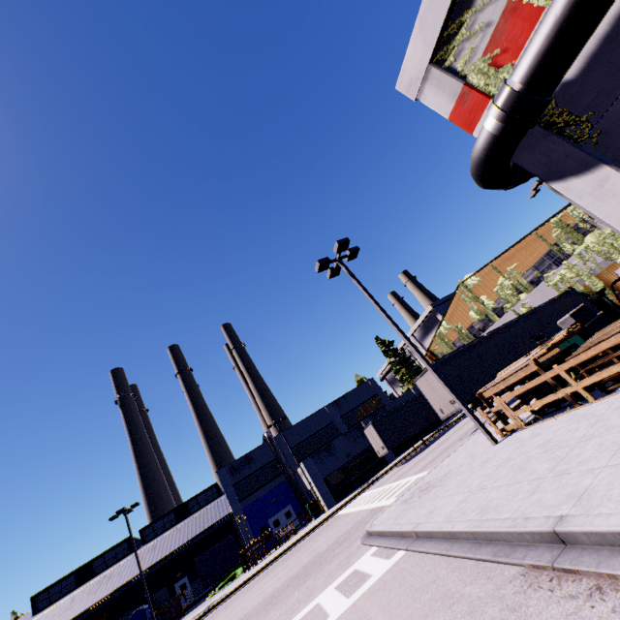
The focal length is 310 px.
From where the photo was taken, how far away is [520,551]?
483cm

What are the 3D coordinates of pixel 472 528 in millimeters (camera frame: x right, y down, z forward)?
(3171, 4269, 6059)

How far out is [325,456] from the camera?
1288 inches

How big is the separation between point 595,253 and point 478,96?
798 inches

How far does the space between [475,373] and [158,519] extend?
1815 inches

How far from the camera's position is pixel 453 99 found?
9.31 meters

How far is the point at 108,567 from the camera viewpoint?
128 feet

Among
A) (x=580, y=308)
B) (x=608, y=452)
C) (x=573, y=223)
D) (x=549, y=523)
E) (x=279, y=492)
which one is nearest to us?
(x=549, y=523)

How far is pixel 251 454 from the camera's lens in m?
39.1

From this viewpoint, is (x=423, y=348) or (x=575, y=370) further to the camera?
(x=423, y=348)

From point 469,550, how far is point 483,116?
34.9 feet

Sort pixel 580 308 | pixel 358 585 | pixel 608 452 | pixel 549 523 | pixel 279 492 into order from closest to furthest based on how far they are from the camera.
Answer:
pixel 549 523 → pixel 608 452 → pixel 358 585 → pixel 580 308 → pixel 279 492

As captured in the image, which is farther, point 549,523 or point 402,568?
point 402,568

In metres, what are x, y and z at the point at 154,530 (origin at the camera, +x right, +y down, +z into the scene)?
(-20.91, 29.64, 41.69)

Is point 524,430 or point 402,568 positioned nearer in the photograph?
point 402,568

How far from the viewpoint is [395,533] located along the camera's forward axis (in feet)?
31.0

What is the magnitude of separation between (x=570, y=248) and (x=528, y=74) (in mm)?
21945

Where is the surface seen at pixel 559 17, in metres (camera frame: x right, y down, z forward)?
(4.88, -5.72, 6.07)

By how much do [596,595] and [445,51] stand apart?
12.2m

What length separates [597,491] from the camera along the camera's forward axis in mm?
4543

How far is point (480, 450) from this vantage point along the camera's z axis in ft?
37.8

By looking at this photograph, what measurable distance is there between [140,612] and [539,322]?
45.1 meters

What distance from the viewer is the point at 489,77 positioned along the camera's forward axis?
842cm
